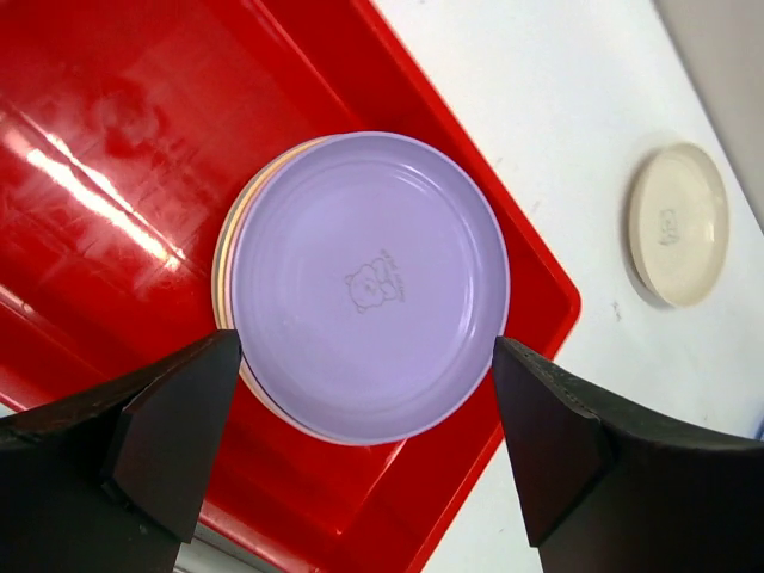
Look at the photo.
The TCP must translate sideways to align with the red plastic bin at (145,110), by 14.4 centimetres left.
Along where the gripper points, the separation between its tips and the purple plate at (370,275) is 12.9 centimetres.
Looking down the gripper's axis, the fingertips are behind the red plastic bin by 18.8 centimetres.
